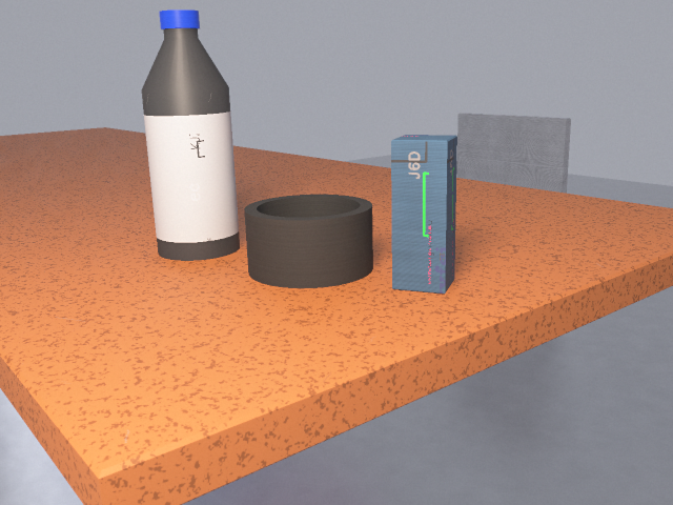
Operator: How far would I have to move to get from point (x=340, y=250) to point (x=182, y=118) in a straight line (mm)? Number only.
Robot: 162
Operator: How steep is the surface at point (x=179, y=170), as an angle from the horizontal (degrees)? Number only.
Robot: 90
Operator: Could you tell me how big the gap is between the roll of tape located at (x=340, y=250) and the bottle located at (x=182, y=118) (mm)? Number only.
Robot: 36
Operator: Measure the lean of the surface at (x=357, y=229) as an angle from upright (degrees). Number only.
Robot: 0
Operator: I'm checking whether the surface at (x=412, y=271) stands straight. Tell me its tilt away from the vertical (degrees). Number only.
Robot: 0
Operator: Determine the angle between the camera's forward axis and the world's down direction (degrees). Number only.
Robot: 75
